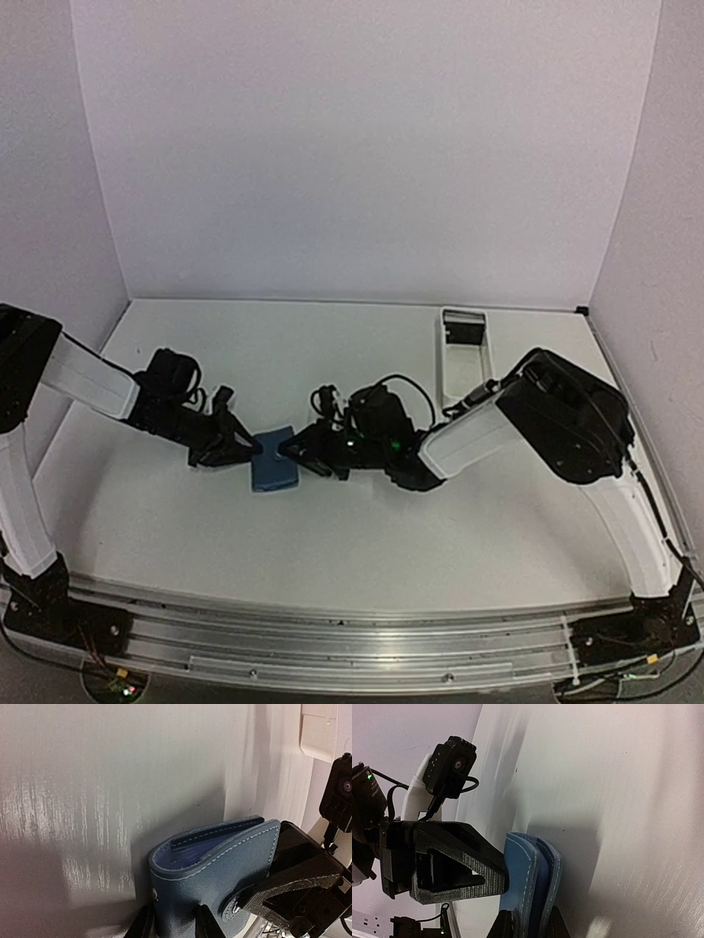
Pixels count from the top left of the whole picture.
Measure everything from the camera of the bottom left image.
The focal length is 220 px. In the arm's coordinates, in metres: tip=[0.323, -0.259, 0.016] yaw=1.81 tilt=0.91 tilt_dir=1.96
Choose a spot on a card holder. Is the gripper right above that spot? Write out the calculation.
Card holder: pixel (212, 864)
Spot straight below the gripper: (174, 915)
Offset right in the image ~ 0.008 m
Offset up in the image ~ 0.031 m
Image right, in the arm's axes = (cos(yaw), sin(yaw)) = (cos(1.81), sin(1.81)) = (-0.237, 0.972)
Image up, in the arm's axes = (-sin(yaw), cos(yaw)) = (-0.972, -0.237)
Move = offset right * image right + offset up * image up = 0.008 * (-0.237, 0.972) + 0.031 * (-0.972, -0.237) = (-0.032, 0.000) m
Target = tip + move = (0.323, -0.259) + (-0.032, 0.000) = (0.291, -0.259) m
Distance to move = sqrt((-0.032)**2 + 0.000**2) = 0.032 m
Lined up (within 0.02 m)? 0.032 >= 0.02, so no
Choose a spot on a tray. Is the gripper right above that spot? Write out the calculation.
Tray: pixel (319, 713)
Spot straight below the gripper: (174, 915)
Offset right in the image ~ 0.332 m
Offset up in the image ~ 0.131 m
Image right, in the arm's axes = (cos(yaw), sin(yaw)) = (cos(1.81), sin(1.81)) = (-0.237, 0.972)
Image up, in the arm's axes = (-sin(yaw), cos(yaw)) = (-0.972, -0.237)
Move = offset right * image right + offset up * image up = 0.332 * (-0.237, 0.972) + 0.131 * (-0.972, -0.237) = (-0.206, 0.292) m
Target = tip + move = (0.323, -0.259) + (-0.206, 0.292) = (0.117, 0.033) m
Distance to move = sqrt((-0.206)**2 + 0.292**2) = 0.357 m
Lined up (within 0.02 m)? 0.357 >= 0.02, so no
